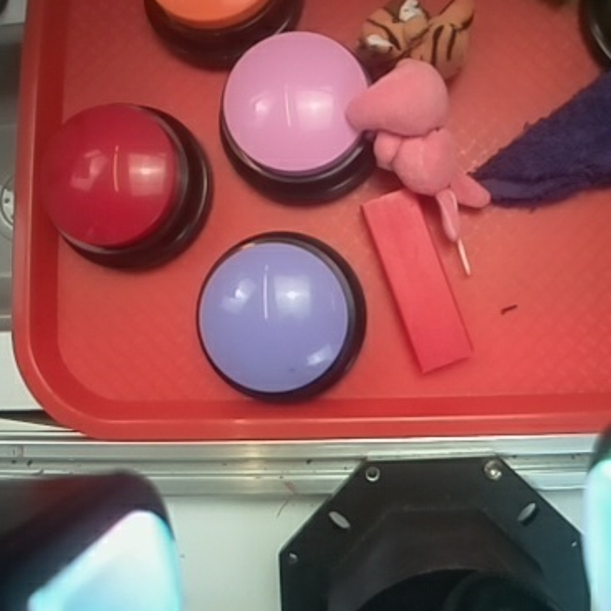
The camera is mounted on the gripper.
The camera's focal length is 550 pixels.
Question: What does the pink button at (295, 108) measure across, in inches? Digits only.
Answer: 2.3

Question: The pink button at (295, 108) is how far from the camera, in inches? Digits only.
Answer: 10.0

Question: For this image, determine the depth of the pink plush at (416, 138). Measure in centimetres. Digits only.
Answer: 25.2

